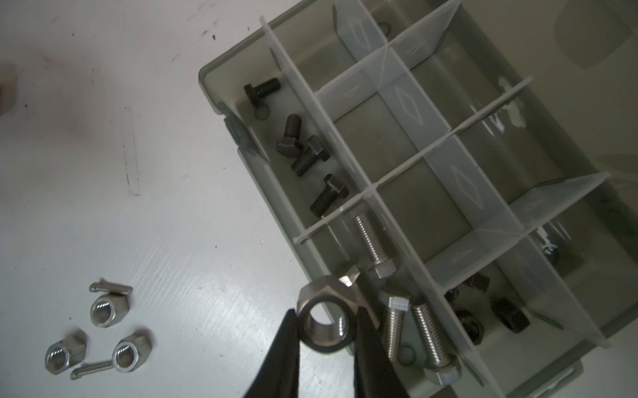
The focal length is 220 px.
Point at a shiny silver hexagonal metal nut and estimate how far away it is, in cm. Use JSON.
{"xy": [109, 308], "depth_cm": 19.9}
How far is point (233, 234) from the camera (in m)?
0.207
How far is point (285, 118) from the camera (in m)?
0.214
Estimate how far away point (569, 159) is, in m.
0.159
